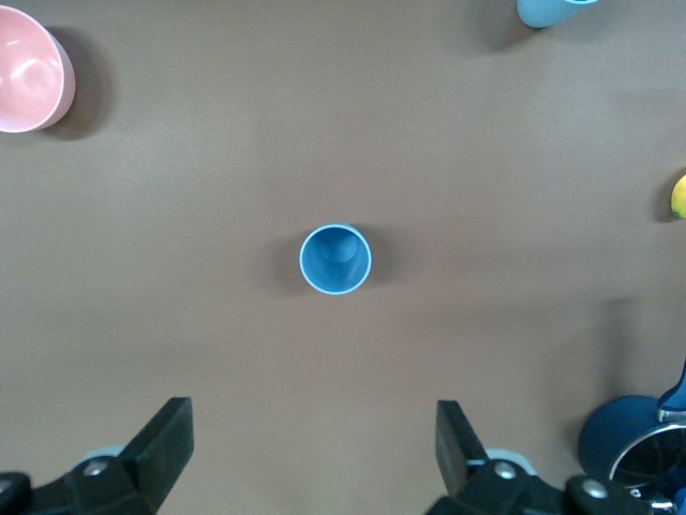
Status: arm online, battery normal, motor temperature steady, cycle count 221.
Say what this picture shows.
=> A blue cup stands on a plain greyish-brown surface between two dark gripper fingers and a few other objects at the edges of the view.
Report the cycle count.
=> 221 cycles
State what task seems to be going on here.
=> The gripper may be about to pick up a cup, though it isn't holding anything in plain view.
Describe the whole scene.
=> A camera looks down on a smooth greyish-brown surface with a blue cup near the middle and two black gripper fingers at the bottom. A pink bowl-like container is at the top left, and part of a light blue object is at the top right. On the right edge are a small yellow-green item and, lower down, a dark blue container with a shiny rim.
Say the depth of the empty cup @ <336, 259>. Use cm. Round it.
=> 56 centimetres.
